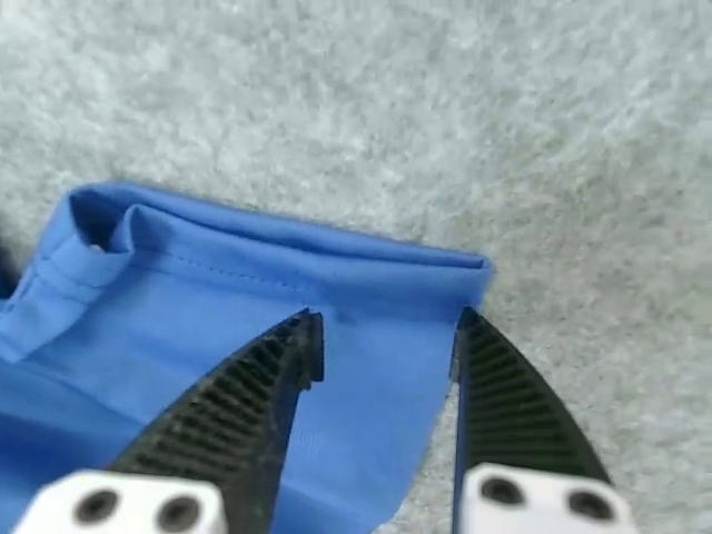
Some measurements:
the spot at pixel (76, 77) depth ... 10.6 centimetres
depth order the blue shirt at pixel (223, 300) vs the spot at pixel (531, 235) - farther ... the blue shirt at pixel (223, 300)
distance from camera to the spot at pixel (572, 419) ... 9.2 centimetres
